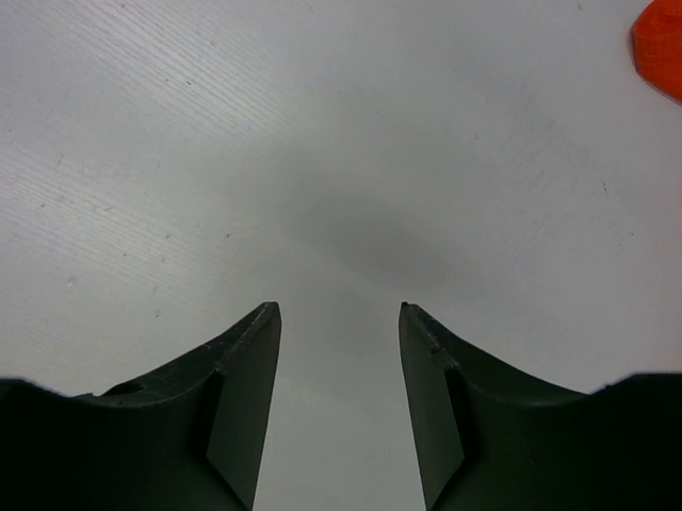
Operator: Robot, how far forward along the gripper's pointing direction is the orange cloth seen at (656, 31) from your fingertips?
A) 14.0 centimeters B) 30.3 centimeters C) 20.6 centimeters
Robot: C) 20.6 centimeters
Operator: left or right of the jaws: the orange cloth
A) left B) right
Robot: B) right
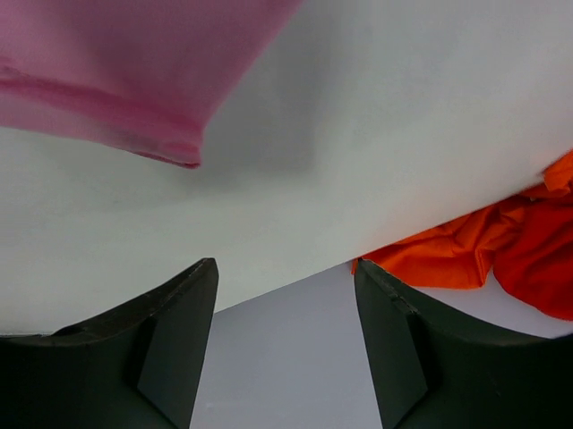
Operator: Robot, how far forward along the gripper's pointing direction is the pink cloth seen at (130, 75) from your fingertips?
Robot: 1.2 centimeters
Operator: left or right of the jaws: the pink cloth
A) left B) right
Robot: A) left
